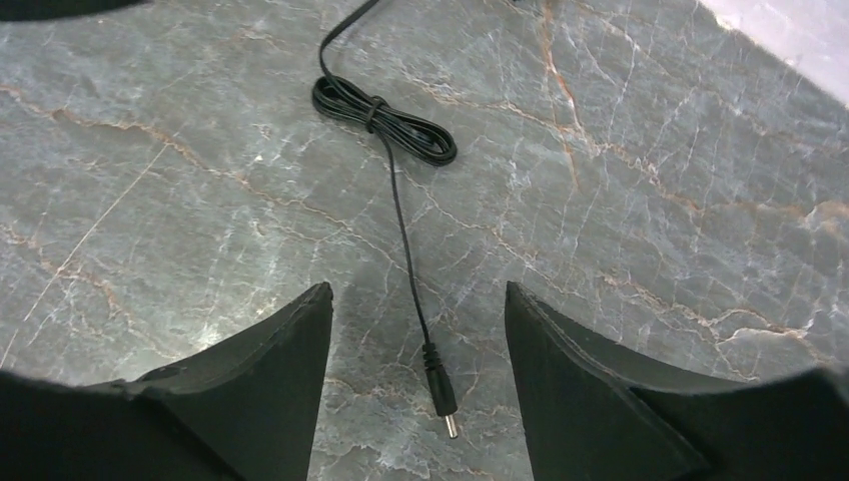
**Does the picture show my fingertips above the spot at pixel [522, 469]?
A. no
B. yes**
B

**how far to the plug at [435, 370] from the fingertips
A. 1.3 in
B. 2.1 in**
A

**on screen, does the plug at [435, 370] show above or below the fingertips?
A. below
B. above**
A

